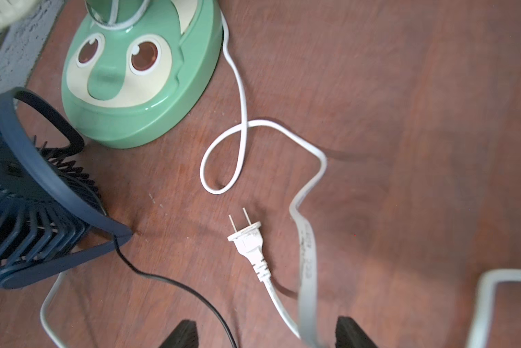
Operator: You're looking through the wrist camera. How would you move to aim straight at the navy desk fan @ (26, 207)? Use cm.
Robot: left: 19.2 centimeters, then up: 0.5 centimeters
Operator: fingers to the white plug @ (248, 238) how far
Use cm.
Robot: around 9.8 centimeters
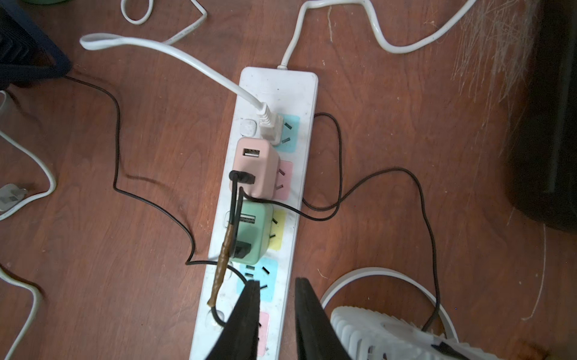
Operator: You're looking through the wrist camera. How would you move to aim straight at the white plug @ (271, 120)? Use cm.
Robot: left: 1.0 centimeters, then up: 5.3 centimeters
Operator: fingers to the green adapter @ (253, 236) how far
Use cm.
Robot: around 4.8 centimeters
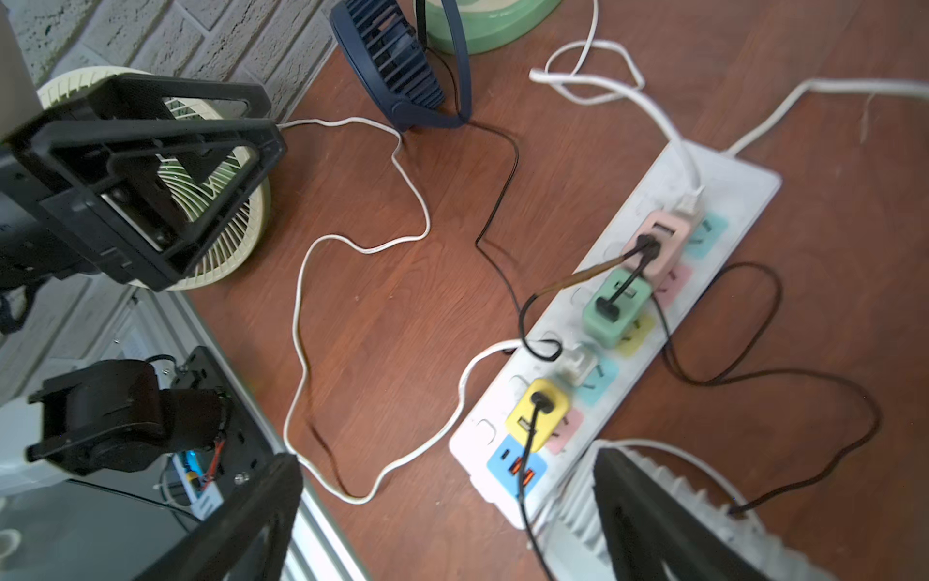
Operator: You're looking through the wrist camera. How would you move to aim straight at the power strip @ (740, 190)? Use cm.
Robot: right: 20.8 centimeters, then up: 4.1 centimeters
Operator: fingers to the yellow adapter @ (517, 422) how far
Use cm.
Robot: around 14.4 centimeters
